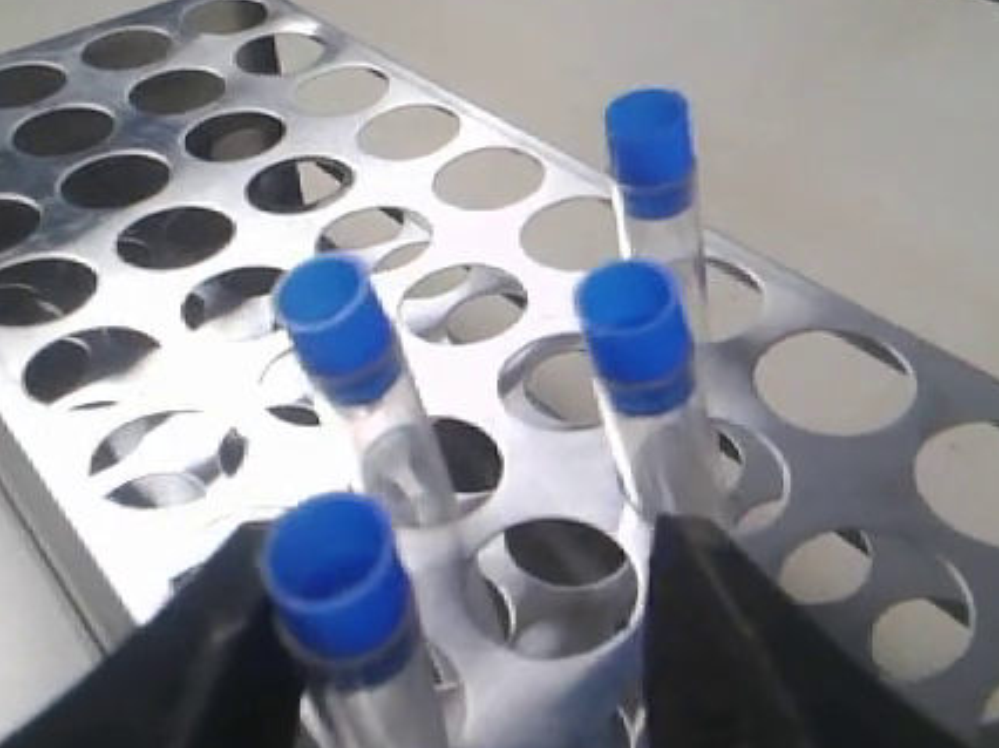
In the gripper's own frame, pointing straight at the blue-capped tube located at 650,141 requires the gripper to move up.
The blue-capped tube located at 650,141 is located 64 mm from the end effector's fingertips.
